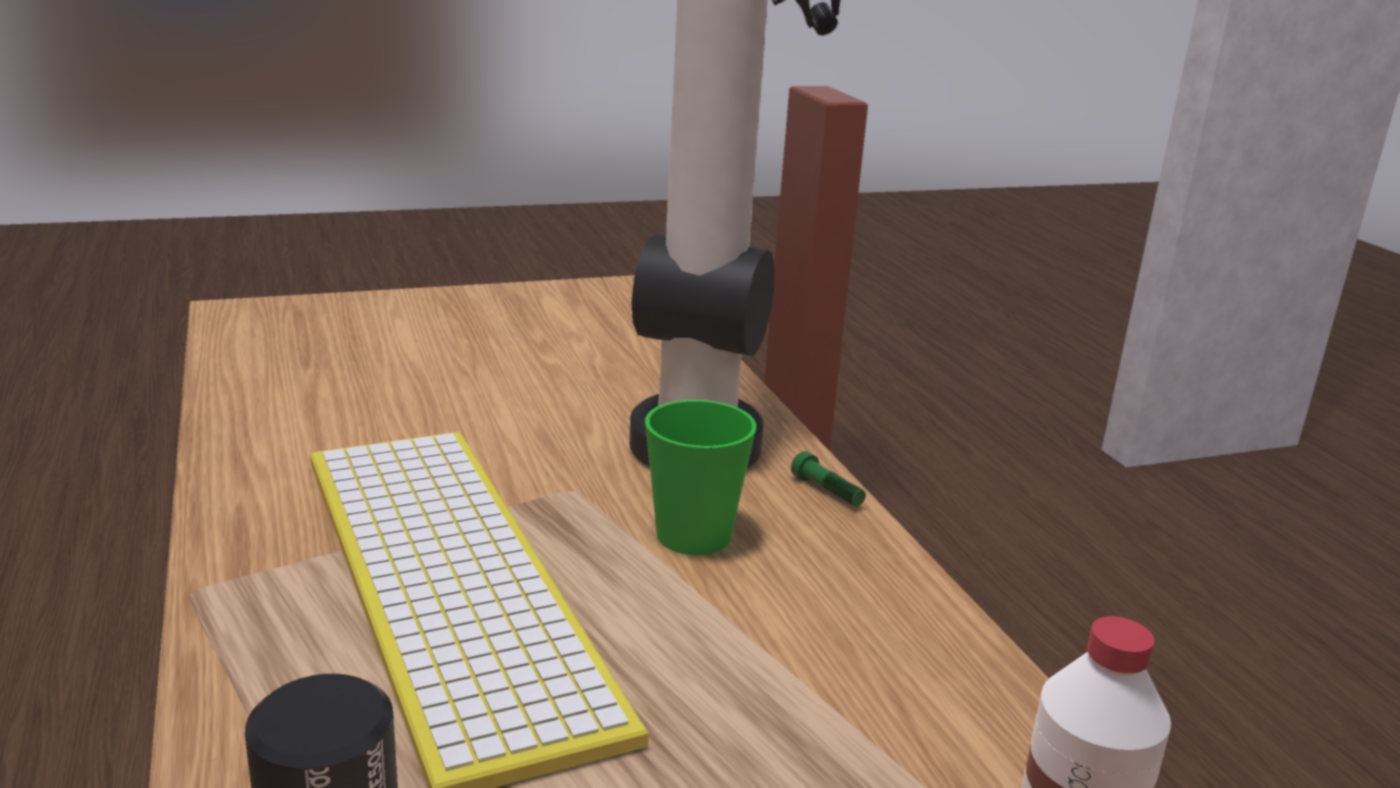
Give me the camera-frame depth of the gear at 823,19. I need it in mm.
It's about 1260mm away.

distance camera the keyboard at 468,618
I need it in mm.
That's 811mm.

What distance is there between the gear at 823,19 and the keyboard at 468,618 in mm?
roughly 760mm

